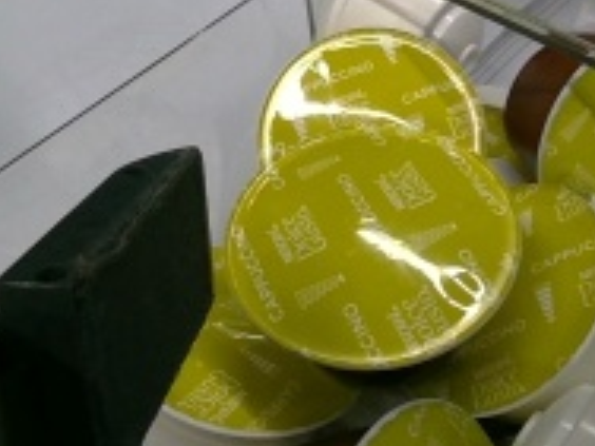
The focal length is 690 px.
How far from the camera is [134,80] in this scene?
0.153 meters

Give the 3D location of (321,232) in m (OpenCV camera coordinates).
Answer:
(0.005, 0.002, 0.124)

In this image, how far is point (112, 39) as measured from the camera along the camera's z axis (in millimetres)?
329

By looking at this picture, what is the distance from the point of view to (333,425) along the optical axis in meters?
0.127

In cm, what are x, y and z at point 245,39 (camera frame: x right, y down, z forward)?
(-1.2, -4.4, 16.7)

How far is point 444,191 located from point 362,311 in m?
0.028

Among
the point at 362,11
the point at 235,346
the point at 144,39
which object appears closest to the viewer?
the point at 235,346

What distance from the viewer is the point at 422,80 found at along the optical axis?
0.511ft

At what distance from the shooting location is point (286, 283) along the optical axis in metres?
0.120

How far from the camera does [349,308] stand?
11.5 cm

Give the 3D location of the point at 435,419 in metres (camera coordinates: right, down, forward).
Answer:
(0.024, 0.033, 0.117)

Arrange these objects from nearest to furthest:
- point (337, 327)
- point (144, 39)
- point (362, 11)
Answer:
point (337, 327) → point (362, 11) → point (144, 39)

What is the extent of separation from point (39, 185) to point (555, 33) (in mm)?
111

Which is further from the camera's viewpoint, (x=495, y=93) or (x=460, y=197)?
(x=495, y=93)

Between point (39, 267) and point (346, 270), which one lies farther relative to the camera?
point (346, 270)

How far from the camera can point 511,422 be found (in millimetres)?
125

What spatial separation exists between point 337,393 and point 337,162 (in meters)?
0.043

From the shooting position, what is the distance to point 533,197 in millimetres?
144

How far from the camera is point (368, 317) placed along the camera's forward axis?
114mm

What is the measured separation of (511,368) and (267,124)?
0.078 meters

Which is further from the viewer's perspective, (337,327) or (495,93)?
(495,93)
